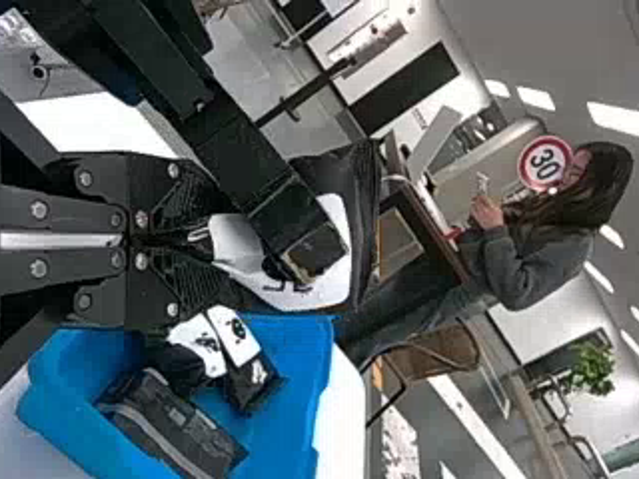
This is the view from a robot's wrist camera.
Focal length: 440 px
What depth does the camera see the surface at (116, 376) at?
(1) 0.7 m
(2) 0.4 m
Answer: 2
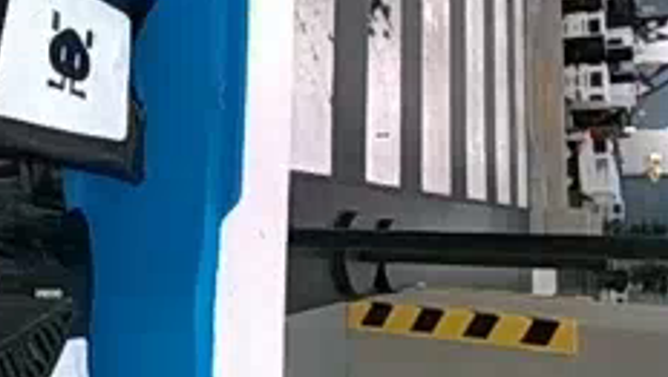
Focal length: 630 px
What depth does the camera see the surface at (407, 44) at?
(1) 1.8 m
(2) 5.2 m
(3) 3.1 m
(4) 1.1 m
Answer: 3
